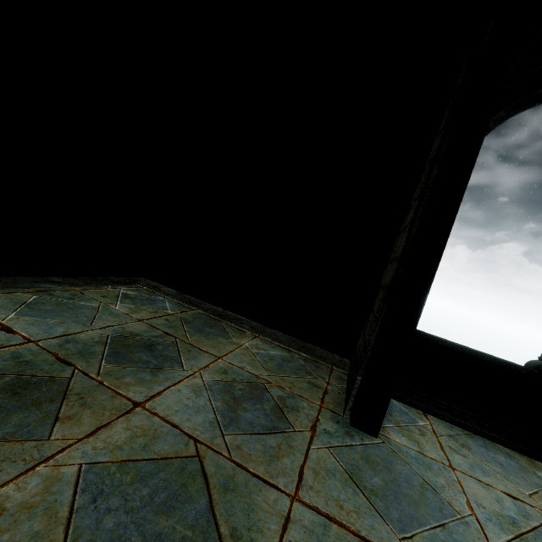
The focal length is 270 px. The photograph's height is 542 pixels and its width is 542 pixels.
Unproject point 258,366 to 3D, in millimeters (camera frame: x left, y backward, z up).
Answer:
(146, -3223, -1133)

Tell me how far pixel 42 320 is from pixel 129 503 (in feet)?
7.39

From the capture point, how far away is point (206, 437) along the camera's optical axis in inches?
73.4

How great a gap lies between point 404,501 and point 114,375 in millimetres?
2330

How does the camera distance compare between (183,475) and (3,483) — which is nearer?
(3,483)

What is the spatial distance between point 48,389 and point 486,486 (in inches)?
138

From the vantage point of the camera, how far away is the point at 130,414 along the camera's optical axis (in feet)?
6.10

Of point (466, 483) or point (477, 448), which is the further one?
point (477, 448)

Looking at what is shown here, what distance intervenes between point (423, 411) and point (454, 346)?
2.91 ft

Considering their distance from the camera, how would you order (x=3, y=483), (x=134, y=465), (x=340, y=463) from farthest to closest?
(x=340, y=463) → (x=134, y=465) → (x=3, y=483)

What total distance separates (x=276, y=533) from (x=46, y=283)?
3924 mm

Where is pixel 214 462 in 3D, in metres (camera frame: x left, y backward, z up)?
(0.35, -1.68, -1.19)

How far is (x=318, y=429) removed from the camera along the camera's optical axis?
2.34 m

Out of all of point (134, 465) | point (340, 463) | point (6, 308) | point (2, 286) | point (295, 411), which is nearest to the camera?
point (134, 465)

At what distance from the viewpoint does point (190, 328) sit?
3758 millimetres

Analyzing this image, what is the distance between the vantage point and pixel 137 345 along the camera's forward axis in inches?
111

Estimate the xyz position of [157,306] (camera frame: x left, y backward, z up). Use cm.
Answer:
(175, -420, -56)

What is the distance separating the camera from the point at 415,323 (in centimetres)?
241

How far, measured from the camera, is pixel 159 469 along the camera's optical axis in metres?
1.52

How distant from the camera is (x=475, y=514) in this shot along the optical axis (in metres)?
1.93

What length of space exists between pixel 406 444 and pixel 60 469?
2.69 meters

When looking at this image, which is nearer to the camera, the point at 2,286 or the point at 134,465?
the point at 134,465

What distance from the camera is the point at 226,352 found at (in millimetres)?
3322
